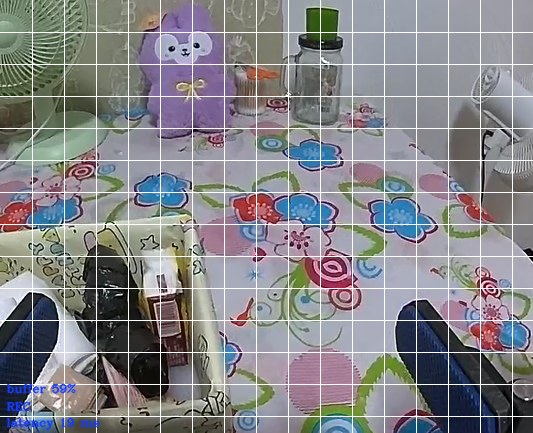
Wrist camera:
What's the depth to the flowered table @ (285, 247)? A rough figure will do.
412 millimeters

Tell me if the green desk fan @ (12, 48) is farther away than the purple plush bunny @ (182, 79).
No

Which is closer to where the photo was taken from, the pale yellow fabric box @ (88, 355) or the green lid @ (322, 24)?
The pale yellow fabric box

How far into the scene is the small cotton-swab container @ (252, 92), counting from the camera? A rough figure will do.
664 millimeters

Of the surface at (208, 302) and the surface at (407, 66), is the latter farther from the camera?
Yes

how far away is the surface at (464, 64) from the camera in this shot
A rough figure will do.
819 millimeters

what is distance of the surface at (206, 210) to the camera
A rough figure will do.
459 millimeters

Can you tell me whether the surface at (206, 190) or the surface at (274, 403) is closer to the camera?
The surface at (274, 403)

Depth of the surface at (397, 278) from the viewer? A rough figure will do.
377 millimeters

